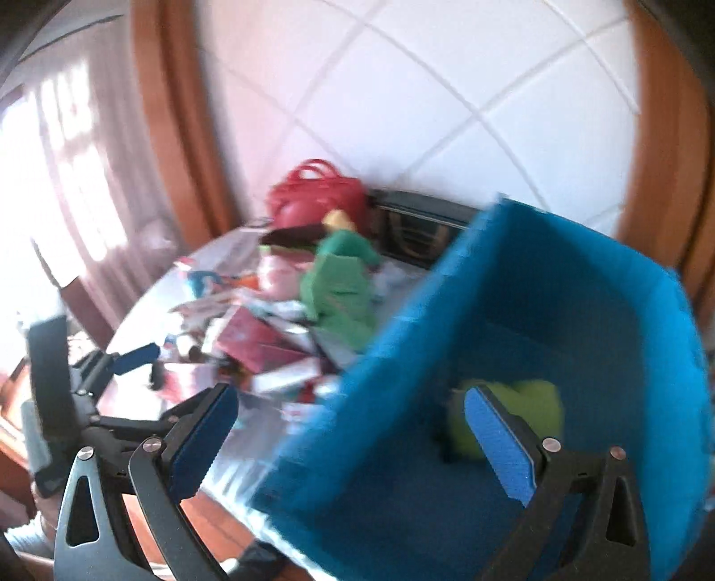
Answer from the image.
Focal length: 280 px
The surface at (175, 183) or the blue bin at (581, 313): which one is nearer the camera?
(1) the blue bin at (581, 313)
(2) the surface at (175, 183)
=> 1
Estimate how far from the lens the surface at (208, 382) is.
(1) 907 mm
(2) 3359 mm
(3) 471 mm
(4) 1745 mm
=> 3
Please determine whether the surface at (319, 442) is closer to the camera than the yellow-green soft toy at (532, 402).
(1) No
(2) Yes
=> 2
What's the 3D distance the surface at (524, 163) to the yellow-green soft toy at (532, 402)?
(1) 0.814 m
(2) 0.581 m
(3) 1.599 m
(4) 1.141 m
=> 2
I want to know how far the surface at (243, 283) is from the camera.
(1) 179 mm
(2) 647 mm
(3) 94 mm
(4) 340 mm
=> 2
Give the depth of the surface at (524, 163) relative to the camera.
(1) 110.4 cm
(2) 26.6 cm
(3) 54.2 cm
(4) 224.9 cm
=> 3
